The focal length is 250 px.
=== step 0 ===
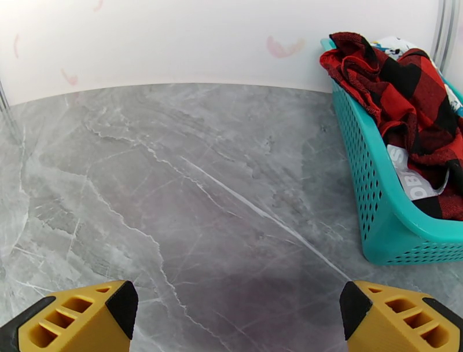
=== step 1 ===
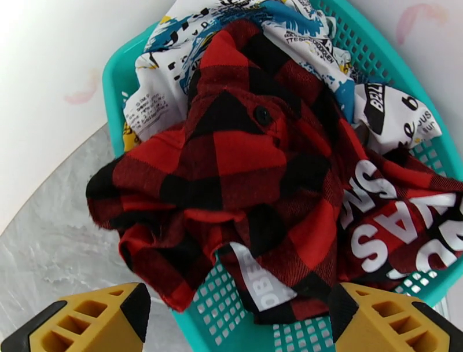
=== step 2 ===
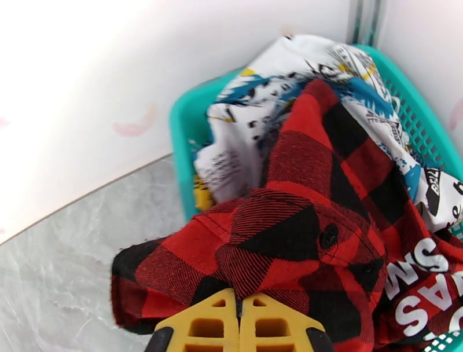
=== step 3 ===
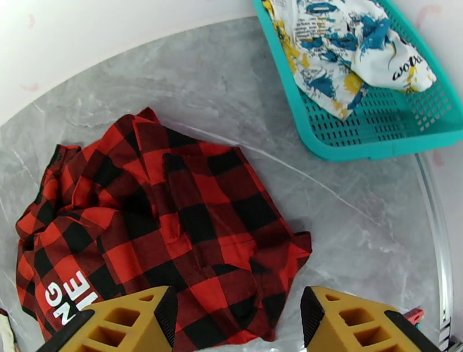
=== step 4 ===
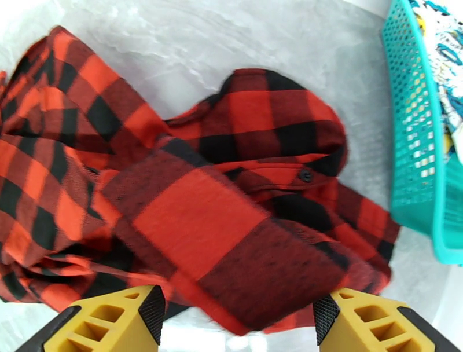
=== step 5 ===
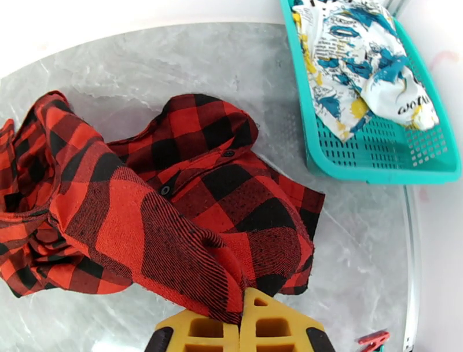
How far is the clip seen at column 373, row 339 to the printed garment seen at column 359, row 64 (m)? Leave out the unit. 0.420
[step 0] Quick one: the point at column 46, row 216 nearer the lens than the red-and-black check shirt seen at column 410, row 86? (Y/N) N.
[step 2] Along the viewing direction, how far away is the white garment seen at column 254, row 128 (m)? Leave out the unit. 0.214
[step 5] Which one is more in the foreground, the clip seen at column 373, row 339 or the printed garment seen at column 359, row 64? clip
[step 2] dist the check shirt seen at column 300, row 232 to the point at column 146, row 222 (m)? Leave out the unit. 0.261
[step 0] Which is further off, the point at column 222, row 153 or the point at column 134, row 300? point at column 222, row 153
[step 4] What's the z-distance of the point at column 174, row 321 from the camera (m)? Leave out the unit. 0.200
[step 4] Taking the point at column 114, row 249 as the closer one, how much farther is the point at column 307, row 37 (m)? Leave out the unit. 0.059
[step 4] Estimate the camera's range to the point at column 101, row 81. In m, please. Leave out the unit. 0.186
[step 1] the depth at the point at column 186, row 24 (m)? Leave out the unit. 0.190
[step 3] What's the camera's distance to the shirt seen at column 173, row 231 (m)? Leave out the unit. 0.258
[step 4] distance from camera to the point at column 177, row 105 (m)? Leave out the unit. 0.228
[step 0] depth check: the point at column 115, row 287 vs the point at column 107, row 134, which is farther point at column 107, row 134
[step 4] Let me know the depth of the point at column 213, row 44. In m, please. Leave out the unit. 0.241
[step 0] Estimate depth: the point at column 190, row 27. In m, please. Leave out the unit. 0.354
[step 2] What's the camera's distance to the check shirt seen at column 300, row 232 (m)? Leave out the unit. 0.091
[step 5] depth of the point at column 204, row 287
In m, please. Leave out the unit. 0.072
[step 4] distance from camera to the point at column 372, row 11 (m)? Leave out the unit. 0.274
